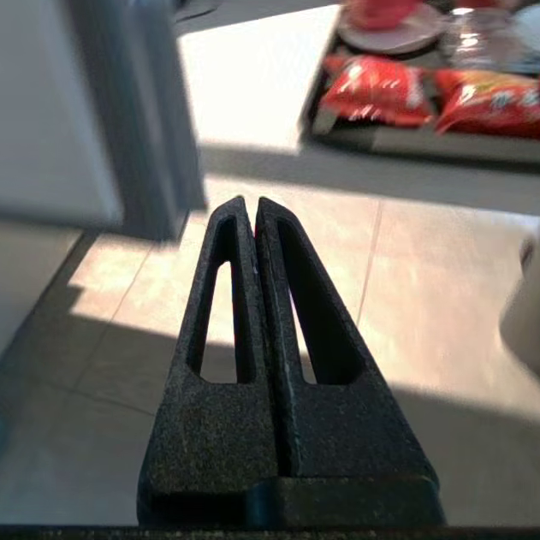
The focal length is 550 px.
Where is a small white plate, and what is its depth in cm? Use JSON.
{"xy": [418, 32], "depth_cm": 55.1}
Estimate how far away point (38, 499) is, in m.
1.117
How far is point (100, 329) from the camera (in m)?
1.403
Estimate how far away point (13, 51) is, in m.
0.374
